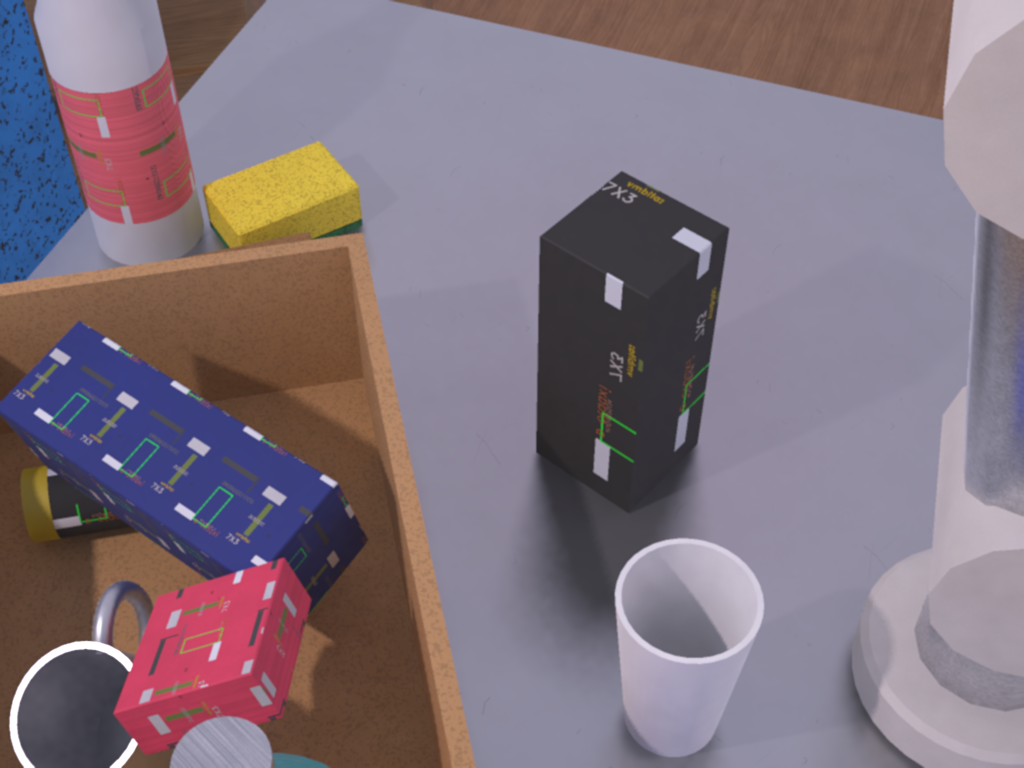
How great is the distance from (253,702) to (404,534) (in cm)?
12.9

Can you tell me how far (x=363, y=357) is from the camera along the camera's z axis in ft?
2.927

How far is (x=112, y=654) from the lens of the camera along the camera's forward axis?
0.680 metres

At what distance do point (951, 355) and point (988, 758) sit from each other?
31.5 cm

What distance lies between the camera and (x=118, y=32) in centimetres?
88.5

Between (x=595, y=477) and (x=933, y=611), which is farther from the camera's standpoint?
(x=595, y=477)

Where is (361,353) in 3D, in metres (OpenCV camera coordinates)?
(-0.095, -0.019, 0.914)

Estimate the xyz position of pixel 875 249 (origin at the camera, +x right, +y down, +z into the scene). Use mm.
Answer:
(260, -96, 1031)

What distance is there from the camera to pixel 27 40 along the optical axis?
144.2 centimetres

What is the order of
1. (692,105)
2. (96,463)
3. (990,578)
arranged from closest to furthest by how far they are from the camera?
1. (990,578)
2. (96,463)
3. (692,105)

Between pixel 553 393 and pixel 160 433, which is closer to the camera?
pixel 160 433

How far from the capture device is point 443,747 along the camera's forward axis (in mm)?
679

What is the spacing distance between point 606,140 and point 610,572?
0.402m

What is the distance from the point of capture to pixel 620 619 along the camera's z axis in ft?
2.272

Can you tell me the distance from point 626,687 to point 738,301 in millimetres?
348

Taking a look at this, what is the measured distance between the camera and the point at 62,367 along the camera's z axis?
31.15 inches

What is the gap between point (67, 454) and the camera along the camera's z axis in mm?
761

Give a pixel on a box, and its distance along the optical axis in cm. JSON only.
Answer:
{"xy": [180, 466], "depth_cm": 74.7}
